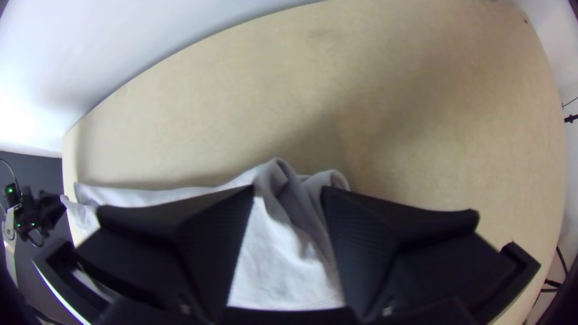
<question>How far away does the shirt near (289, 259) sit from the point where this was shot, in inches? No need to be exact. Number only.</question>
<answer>5</answer>
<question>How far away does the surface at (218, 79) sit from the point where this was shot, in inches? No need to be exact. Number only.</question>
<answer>7</answer>
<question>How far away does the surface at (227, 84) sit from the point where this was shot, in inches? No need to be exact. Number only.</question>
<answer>7</answer>
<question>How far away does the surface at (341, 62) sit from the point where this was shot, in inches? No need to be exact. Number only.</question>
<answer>6</answer>
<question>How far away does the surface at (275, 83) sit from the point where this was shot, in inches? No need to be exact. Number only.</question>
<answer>7</answer>
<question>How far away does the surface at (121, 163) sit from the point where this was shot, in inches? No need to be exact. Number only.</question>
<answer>9</answer>
